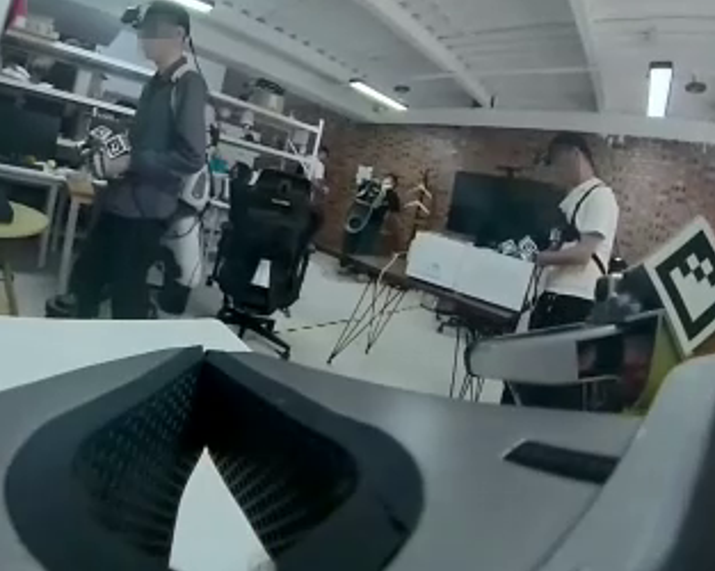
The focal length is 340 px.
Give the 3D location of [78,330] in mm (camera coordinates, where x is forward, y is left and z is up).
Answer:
(490, 466, -113)

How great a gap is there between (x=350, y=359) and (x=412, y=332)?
1058 mm

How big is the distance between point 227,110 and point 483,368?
12.915ft

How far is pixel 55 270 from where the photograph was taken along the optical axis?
6.182 ft

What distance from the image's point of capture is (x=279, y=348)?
2310 millimetres

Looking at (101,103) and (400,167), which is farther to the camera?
(400,167)

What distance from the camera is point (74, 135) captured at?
2.221m

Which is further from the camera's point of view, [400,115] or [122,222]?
[400,115]

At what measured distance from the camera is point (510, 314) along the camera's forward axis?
1.999 m

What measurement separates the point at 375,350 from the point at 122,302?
2.093 meters

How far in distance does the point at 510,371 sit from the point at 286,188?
1.692 metres

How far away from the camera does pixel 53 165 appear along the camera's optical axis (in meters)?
1.799

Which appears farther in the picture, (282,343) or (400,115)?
(400,115)

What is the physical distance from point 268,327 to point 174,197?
140.5 centimetres

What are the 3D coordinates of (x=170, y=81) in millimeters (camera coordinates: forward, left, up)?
(995, 658, 751)

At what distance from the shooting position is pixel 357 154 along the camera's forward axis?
4.892 meters

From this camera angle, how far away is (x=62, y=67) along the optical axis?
76.72 inches

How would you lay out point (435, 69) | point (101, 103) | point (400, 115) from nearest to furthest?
point (101, 103)
point (435, 69)
point (400, 115)

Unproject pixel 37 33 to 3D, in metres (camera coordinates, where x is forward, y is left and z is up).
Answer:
(1.417, 2.425, 1.937)

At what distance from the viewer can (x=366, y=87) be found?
393.8 cm

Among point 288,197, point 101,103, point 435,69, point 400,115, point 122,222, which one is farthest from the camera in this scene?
point 400,115

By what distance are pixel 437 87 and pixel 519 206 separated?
72.35 inches

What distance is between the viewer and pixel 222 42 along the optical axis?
3.089 meters
